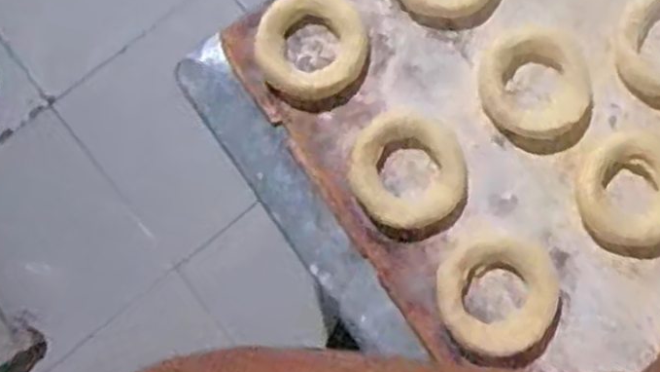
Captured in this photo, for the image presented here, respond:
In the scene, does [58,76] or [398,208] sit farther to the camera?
[58,76]

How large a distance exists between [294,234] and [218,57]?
13.1cm

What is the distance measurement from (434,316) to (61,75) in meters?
1.263

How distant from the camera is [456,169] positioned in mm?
489

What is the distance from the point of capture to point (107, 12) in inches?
63.31

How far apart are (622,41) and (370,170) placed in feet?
0.608

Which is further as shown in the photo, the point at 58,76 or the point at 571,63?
the point at 58,76

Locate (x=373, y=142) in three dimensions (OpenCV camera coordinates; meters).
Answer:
(0.028, -0.028, 0.491)

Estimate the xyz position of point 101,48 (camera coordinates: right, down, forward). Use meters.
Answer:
(-0.463, -0.281, 1.592)

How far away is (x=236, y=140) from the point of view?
525mm

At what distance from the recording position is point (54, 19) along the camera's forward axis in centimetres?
160.1

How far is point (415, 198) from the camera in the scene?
0.498m

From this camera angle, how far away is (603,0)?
1.675 ft

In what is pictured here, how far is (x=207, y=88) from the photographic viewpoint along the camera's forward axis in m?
0.534

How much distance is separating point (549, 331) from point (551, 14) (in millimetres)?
212

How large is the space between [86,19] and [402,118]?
130.8cm

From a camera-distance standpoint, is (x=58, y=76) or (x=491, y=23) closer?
(x=491, y=23)

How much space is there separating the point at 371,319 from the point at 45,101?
122.9 cm

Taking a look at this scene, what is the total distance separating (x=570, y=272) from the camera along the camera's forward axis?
0.488m

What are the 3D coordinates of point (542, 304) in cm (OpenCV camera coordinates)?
(13.1, 7.2, 46.8)

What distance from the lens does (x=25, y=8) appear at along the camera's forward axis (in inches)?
60.61
